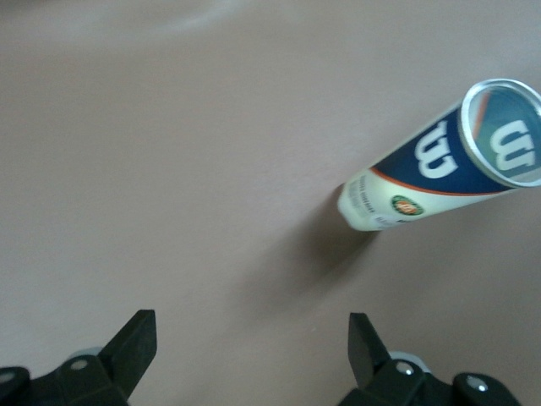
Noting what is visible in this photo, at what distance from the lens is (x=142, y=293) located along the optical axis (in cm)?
33.4

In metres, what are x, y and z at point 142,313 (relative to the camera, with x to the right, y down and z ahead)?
(-0.057, 0.047, 0.143)

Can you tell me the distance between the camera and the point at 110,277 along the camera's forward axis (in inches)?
13.02

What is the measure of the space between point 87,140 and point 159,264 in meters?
0.157

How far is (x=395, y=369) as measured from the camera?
0.104 m

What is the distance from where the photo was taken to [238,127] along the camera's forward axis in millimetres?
395

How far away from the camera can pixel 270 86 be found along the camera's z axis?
1.367ft

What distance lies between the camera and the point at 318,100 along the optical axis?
427 mm

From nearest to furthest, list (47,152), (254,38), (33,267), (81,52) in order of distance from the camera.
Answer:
(33,267) → (47,152) → (81,52) → (254,38)

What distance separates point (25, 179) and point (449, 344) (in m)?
0.508

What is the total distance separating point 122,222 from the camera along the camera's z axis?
345 millimetres

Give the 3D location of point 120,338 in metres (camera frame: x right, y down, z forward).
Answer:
(-0.058, 0.050, 0.123)

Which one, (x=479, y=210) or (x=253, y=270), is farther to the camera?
(x=479, y=210)

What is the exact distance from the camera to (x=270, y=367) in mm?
344

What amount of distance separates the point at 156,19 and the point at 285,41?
0.165 m

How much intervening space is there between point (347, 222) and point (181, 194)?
19.8cm

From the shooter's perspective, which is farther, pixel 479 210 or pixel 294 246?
pixel 479 210
